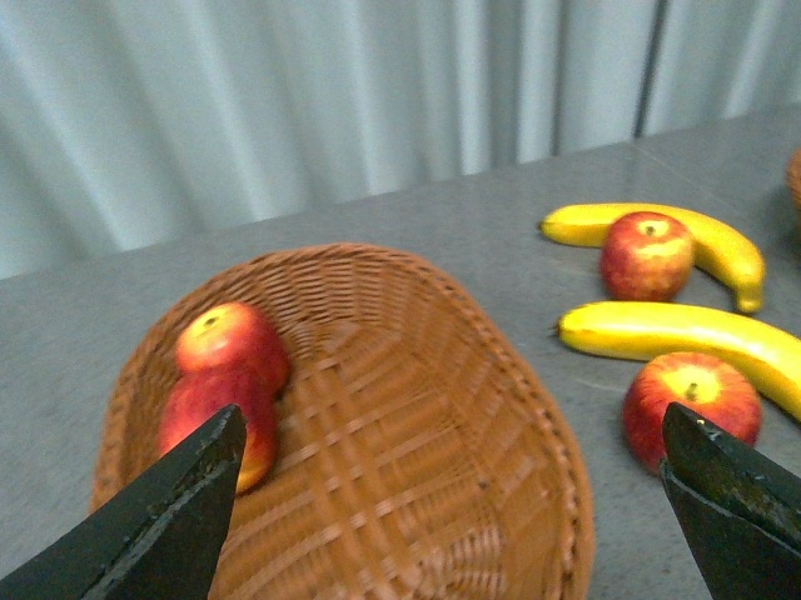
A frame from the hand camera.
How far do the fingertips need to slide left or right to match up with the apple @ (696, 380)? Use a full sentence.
Taken left-right from the claw, the apple @ (696, 380) is located 15.2 centimetres right.
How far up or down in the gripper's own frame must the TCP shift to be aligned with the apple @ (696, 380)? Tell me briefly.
Move the gripper 10.0 centimetres down.
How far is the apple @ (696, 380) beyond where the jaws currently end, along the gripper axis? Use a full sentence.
The approach depth from the fingertips to the apple @ (696, 380) is about 13.5 centimetres.
